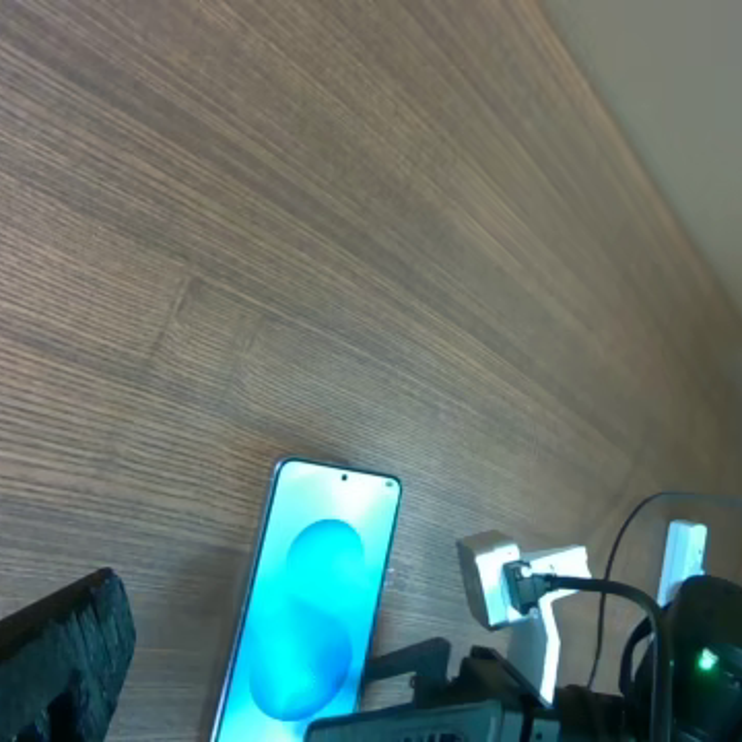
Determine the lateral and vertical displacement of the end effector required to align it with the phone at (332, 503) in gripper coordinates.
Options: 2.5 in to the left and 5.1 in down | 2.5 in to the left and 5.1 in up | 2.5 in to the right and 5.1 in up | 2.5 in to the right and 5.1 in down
2.5 in to the left and 5.1 in down
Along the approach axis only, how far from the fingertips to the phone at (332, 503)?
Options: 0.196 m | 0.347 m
0.196 m
